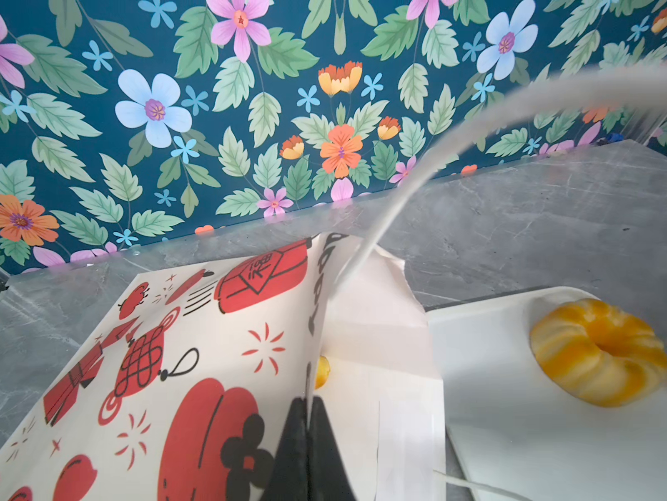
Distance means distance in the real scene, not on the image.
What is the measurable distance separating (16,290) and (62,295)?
0.284ft

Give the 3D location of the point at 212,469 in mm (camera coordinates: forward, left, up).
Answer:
(103, 47, -79)

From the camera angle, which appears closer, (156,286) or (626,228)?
(156,286)

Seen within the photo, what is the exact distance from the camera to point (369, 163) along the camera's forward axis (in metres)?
0.489

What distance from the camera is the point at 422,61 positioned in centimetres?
40.9

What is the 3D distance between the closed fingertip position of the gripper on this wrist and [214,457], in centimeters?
4.7

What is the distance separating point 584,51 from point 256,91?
0.509 metres

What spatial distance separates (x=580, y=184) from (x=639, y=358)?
33.7cm

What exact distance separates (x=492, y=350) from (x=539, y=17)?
432mm

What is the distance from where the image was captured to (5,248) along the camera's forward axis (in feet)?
1.294

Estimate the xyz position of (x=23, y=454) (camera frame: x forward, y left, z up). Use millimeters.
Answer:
(173, 215, -133)

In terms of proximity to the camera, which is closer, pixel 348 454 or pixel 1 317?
pixel 348 454

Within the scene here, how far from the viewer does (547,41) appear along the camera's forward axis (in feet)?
1.456

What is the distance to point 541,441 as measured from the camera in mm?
256

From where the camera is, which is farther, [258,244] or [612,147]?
[612,147]

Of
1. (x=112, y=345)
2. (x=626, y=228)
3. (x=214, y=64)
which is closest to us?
(x=112, y=345)

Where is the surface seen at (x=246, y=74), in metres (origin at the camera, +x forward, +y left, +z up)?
(0.353, 0.113, 0.212)

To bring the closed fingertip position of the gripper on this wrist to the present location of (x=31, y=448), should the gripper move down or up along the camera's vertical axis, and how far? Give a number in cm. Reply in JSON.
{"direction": "down", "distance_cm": 7.5}

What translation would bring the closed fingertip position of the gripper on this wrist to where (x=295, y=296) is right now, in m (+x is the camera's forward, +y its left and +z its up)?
(0.048, 0.011, 0.030)

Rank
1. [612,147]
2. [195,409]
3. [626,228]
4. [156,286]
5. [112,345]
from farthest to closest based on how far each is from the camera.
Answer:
[612,147] > [626,228] > [156,286] > [112,345] > [195,409]

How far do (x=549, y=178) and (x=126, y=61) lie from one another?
64.6 cm

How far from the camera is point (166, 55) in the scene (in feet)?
1.035

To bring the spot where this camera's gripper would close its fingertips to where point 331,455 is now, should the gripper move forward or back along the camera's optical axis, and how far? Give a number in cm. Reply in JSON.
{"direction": "back", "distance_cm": 2.5}

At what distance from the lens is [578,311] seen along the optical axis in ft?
0.939

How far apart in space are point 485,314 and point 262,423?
1.011 ft

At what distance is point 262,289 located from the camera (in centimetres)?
15.1

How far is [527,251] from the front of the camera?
406 mm
